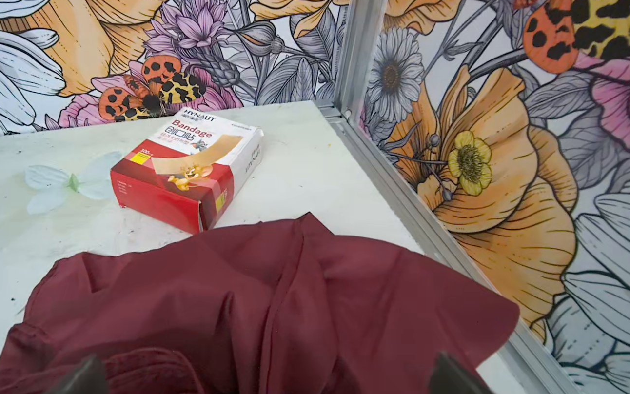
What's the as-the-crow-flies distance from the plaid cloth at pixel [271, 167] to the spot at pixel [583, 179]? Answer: can't see any plaid cloth
